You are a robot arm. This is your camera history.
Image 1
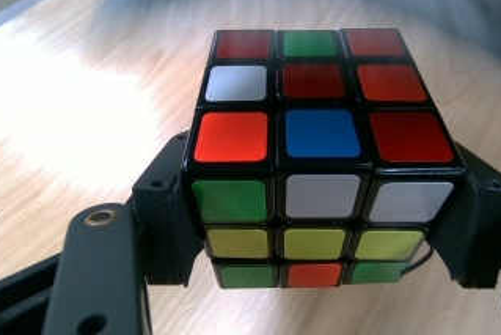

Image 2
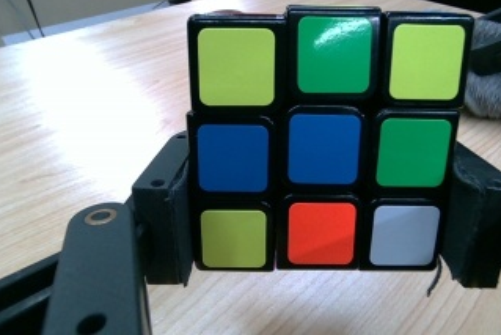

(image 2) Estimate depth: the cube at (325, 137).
82 mm.
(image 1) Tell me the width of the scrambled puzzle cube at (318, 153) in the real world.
63 mm.
